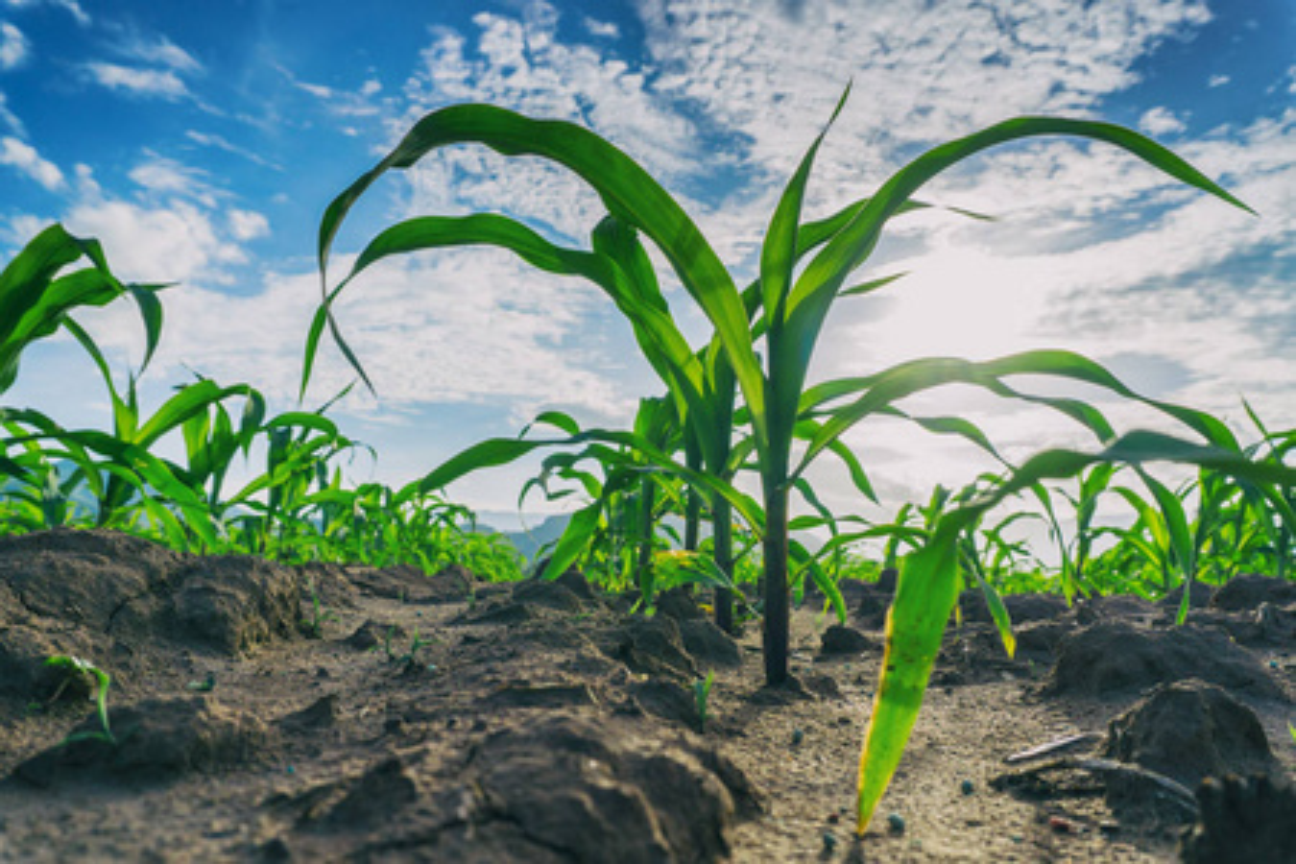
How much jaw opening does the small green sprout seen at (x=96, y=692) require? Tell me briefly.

Somewhere near 2.8 cm.

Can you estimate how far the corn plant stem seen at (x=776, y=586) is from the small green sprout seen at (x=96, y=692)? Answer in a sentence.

That's roughly 37.0 cm.

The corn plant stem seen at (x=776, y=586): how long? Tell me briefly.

close to 12.1 cm

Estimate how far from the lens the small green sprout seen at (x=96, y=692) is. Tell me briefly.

Somewhere near 48.1 cm.

